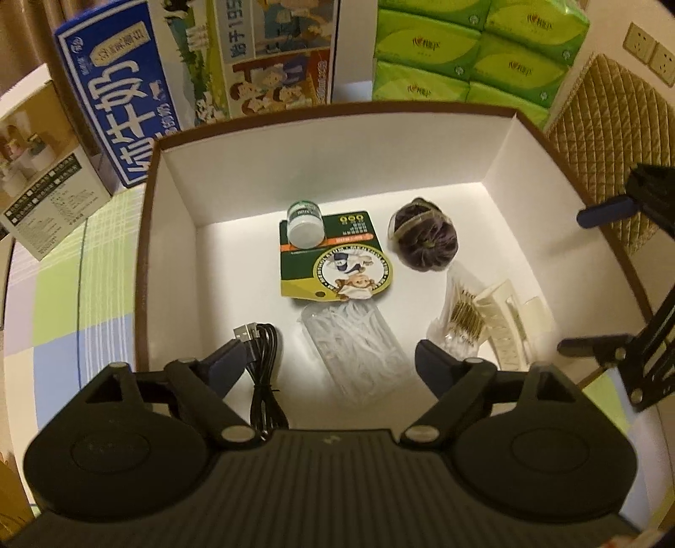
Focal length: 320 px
Input: Where in 3D space is the green card, relative to the camera? Use the camera axes x right, y down, z forward and give the answer in centimetres.
Output: (0.2, 0.2, 25.7)
Input: Camera-frame coordinates of the purple scrunchie (x right, y down, z forward), in centimetres?
Output: (8.1, -2.3, 25.8)
Input: How many centimetres is the small jar from the camera along each axis? The axes are x right, y down, z forward; give signed x, y, z.
Output: (-2.2, -3.7, 26.1)
